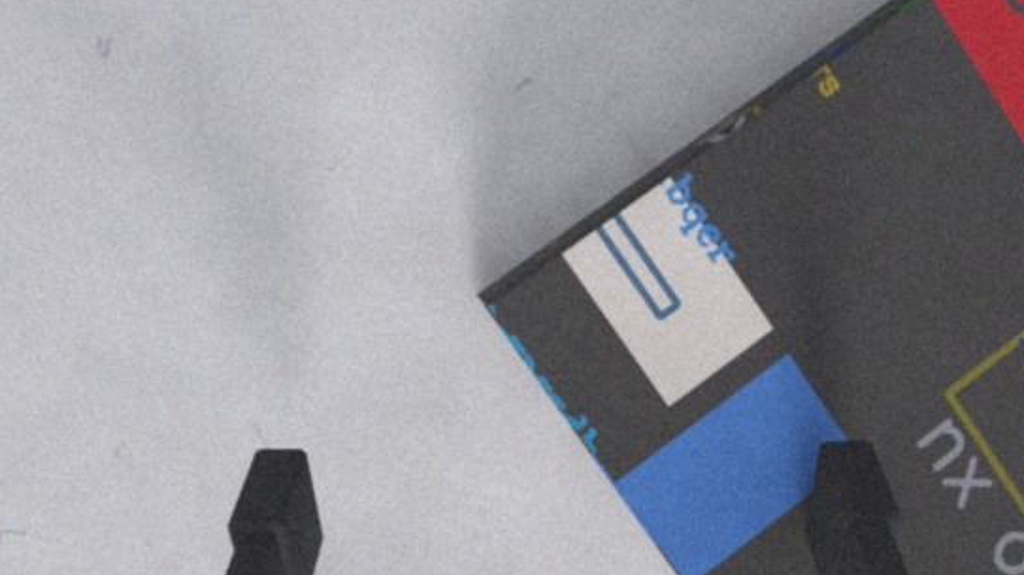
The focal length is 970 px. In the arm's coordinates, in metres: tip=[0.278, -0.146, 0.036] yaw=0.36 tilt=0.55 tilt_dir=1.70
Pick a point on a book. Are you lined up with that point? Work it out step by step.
Book: pixel (957, 327)
Going straight down, the gripper lands at: (544, 458)
Gap right in the image ≈ 0.062 m
Gap up in the image ≈ 0.023 m
Image right, in the arm's axes = (cos(yaw), sin(yaw)) = (cos(0.36), sin(0.36)) = (0.936, 0.352)
Image up, in the arm's axes = (-sin(yaw), cos(yaw)) = (-0.352, 0.936)
Move = gap right · image right + gap up · image up = 0.062 · (0.936, 0.352) + 0.023 · (-0.352, 0.936) = (0.050, 0.043) m
Goal = tip + move = (0.278, -0.146) + (0.050, 0.043) = (0.328, -0.103) m
Length of the move = √(0.050² + 0.043²) = 0.066 m
Lined up (within 0.02 m)? 0.066 ≥ 0.02, so no
